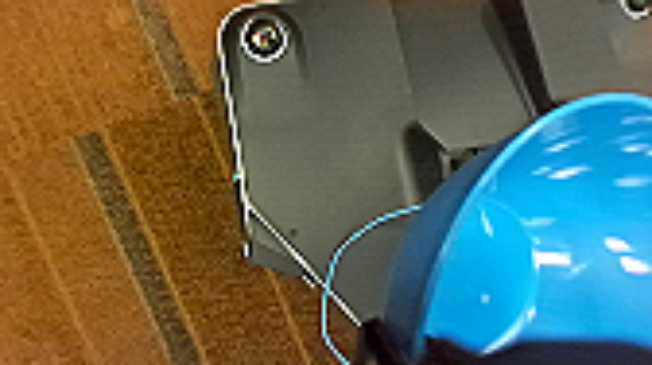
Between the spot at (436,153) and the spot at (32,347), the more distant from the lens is the spot at (32,347).
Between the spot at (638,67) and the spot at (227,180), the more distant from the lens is the spot at (227,180).
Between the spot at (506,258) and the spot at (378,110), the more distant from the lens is the spot at (378,110).
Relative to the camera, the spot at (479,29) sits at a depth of 46.2 cm.
